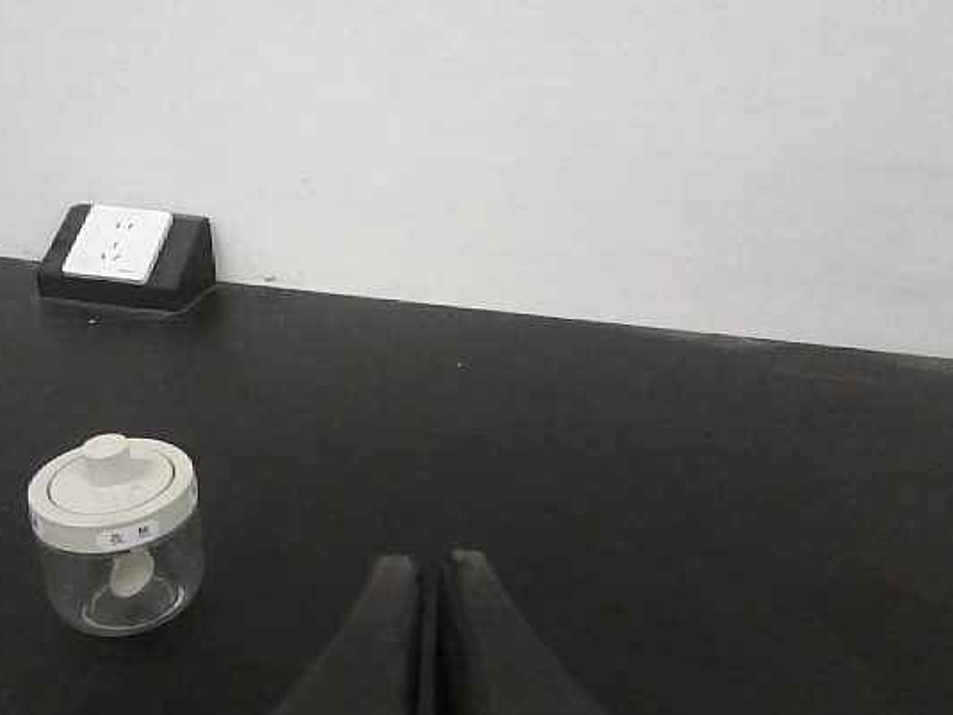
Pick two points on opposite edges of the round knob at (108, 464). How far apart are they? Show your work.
True size ~ 2.6 cm
Edge pixels: (102, 435), (112, 484)
Size in the image = sqrt((112 - 102)**2 + (484 - 435)**2) = 50 px
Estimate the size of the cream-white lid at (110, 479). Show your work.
True size ~ 5.9 cm
Edge pixels: (105, 436), (119, 549)
Size in the image = sqrt((119 - 105)**2 + (549 - 436)**2) = 114 px
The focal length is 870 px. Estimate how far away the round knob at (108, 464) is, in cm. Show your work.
Depth = focal length * true size / size in the image = 870 * 2.6 / 50 = 45.2 cm
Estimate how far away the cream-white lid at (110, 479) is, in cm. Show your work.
Depth = focal length * true size / size in the image = 870 * 5.9 / 114 = 45.0 cm
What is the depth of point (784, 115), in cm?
74.5
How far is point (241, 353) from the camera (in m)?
0.78
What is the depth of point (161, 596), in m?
0.45
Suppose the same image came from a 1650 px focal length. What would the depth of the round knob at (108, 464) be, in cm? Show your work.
Depth = focal length * true size / size in the image = 1650 * 2.6 / 50 = 85.8 cm
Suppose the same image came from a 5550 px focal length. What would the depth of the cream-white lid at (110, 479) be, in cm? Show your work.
Depth = focal length * true size / size in the image = 5550 * 5.9 / 114 = 287.2 cm
